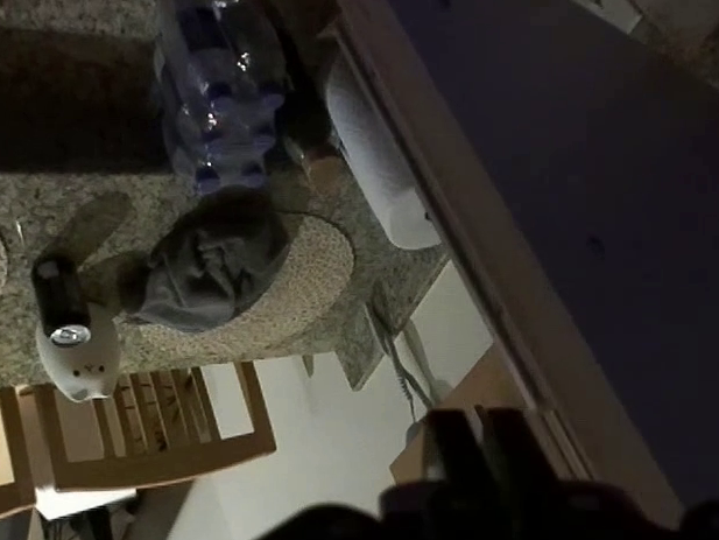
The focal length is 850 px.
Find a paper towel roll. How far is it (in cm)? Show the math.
Pixel: (404, 233)
Edge pixels: (326, 67), (421, 248)
Apparent size = √((421 − 326)² + (248 − 67)²) = 204 px
Real size ≈ 28.3 cm
Distance from the camera = focal length × real size / apparent size = 850 × 28.3 / 204 = 117.9 cm
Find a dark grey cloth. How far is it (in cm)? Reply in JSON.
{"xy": [213, 263], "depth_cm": 121.3}
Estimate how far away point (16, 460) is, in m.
1.625
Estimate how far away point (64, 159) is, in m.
1.059
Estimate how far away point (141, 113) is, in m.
1.139
